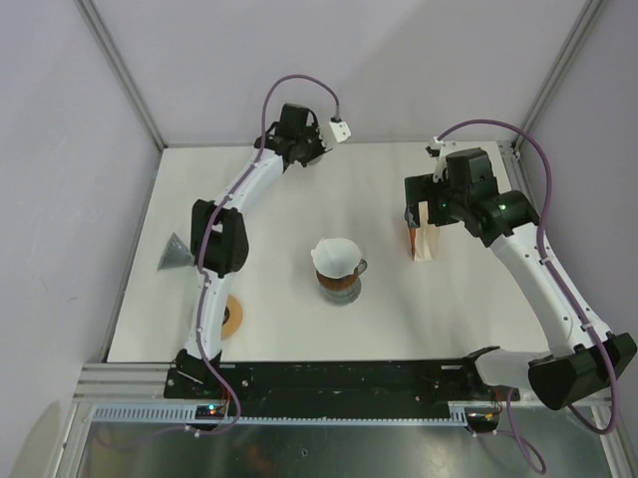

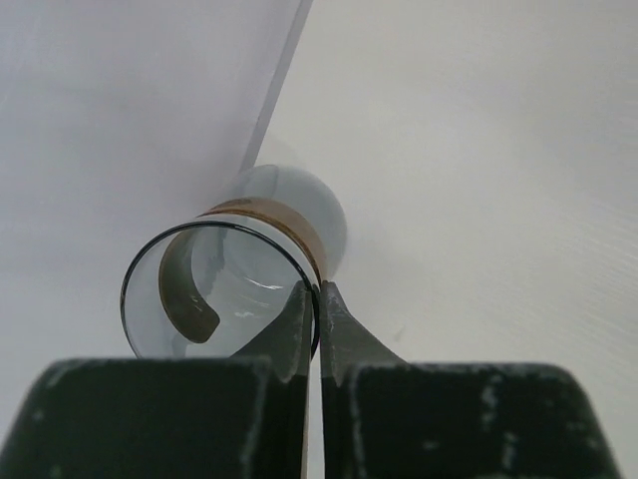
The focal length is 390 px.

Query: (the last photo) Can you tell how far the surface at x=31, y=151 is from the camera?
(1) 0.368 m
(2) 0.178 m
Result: (1) 0.368 m
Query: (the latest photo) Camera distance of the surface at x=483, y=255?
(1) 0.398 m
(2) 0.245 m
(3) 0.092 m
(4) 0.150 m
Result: (2) 0.245 m
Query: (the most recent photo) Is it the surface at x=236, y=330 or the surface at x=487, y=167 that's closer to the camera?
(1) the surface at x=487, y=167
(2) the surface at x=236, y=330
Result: (2) the surface at x=236, y=330
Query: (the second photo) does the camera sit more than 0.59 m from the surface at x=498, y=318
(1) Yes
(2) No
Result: (2) No
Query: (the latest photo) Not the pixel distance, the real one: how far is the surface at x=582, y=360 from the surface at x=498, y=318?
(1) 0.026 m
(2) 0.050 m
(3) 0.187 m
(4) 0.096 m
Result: (2) 0.050 m
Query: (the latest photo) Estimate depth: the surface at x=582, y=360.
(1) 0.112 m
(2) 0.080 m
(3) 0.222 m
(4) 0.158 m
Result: (3) 0.222 m
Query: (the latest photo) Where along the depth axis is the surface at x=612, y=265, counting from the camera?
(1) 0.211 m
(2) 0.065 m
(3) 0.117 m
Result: (1) 0.211 m
